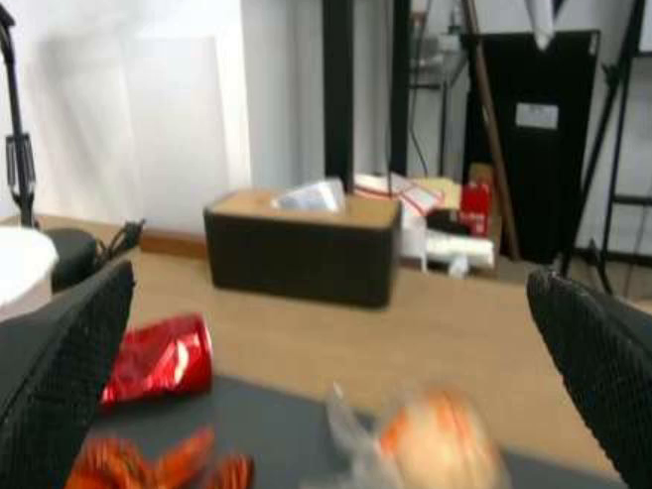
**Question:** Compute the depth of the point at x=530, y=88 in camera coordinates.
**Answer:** Approximately 2383 mm

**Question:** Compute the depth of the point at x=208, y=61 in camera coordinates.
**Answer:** Approximately 605 mm

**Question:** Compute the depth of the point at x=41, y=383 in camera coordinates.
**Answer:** Approximately 78 mm

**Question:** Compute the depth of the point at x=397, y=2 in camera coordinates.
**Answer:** Approximately 1185 mm

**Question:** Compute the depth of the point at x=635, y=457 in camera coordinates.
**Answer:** Approximately 90 mm

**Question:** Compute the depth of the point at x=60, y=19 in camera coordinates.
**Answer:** Approximately 720 mm

